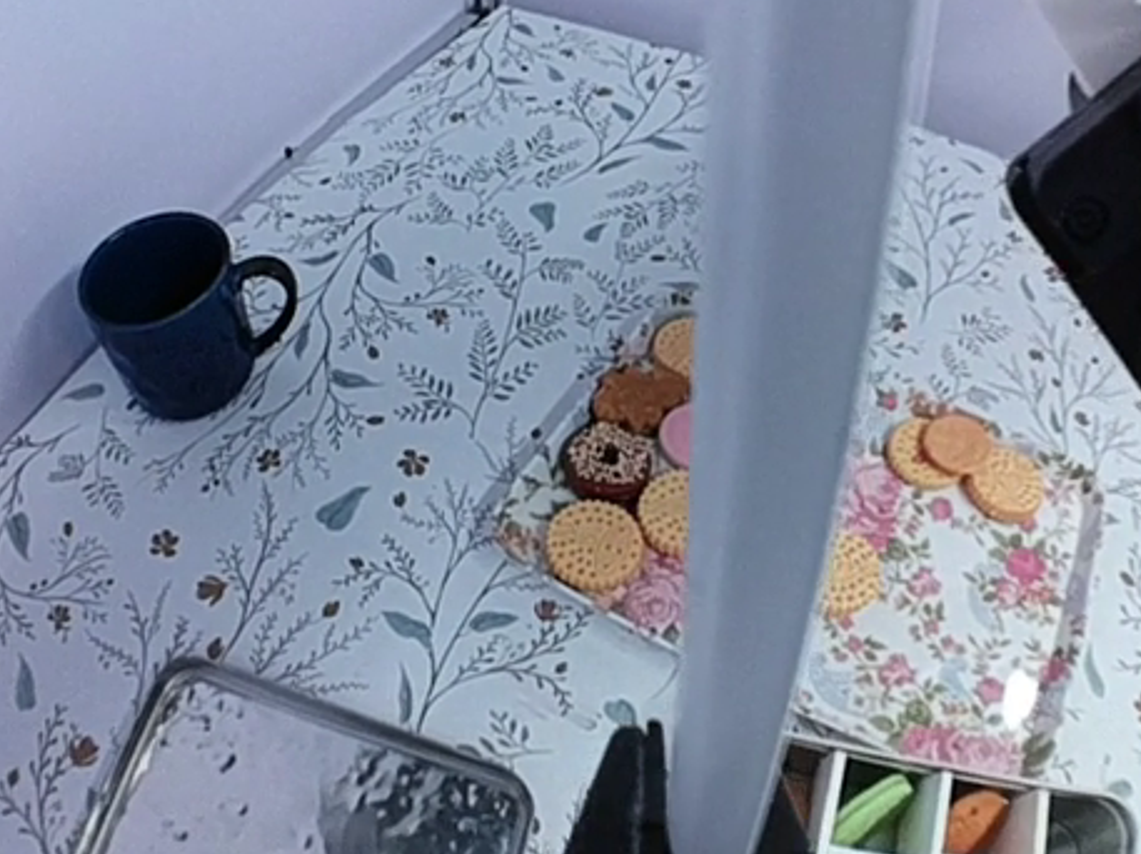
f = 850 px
[request] I'd like to know the width of the cookie at column 592, row 540. Give it in mm.
[reply] 45 millimetres
[request] How much is the distance from the cookie at column 592, row 540 to the dark blue mug at column 158, row 288, in mm?
[reply] 286 millimetres
